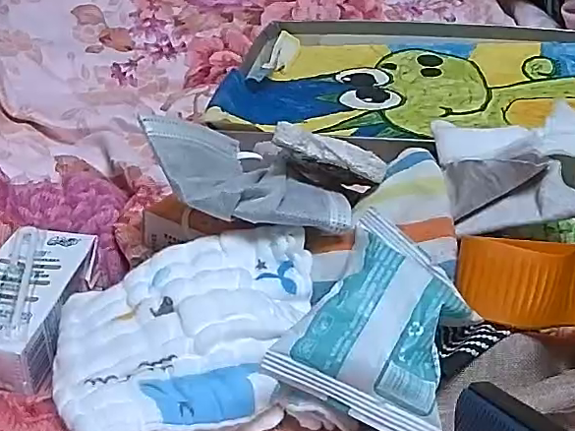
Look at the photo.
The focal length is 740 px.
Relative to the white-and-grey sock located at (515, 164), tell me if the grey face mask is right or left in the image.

left

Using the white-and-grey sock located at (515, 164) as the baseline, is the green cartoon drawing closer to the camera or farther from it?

farther

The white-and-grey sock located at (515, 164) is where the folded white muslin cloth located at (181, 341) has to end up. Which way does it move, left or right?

right

